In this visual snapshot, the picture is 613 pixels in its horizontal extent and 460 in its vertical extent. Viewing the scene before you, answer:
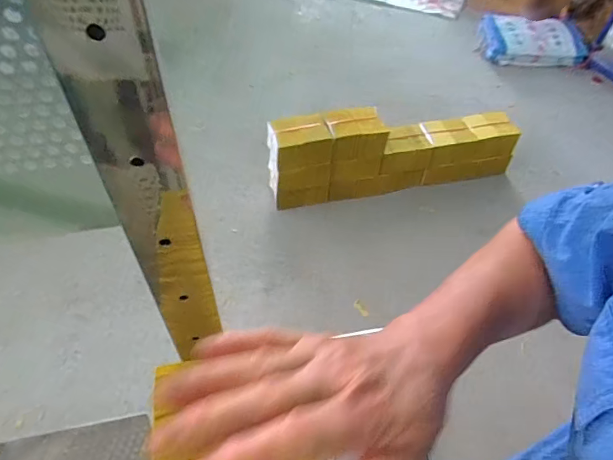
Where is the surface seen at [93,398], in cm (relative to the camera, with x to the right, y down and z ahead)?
(-61.2, 48.4, 119.6)

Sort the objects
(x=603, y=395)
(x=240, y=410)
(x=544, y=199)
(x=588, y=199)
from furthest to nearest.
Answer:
(x=544, y=199), (x=588, y=199), (x=603, y=395), (x=240, y=410)

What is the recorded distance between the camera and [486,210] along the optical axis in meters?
1.947

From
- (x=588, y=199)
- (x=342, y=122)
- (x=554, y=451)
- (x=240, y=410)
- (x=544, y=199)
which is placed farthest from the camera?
(x=342, y=122)

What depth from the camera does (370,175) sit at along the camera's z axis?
1.694m

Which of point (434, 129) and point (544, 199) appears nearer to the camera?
point (544, 199)

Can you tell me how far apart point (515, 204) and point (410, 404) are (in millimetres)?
2058

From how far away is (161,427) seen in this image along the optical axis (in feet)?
0.558

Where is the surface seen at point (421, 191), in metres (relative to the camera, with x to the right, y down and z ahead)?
(0.508, -0.171, 1.833)

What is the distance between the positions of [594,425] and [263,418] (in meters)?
0.217

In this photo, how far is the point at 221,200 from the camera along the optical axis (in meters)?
1.690

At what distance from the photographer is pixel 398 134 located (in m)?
1.687

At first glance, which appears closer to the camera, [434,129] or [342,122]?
[342,122]

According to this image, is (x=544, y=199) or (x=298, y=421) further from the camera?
(x=544, y=199)

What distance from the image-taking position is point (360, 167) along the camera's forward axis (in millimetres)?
1640

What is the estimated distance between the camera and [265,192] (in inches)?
69.90

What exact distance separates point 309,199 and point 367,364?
4.746ft

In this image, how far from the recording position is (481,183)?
75.10 inches

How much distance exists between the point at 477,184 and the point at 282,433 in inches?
75.68

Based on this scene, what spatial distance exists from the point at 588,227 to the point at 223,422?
305mm

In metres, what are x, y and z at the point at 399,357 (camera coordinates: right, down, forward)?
(0.054, 0.074, 0.243)

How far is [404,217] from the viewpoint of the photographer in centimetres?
179.4
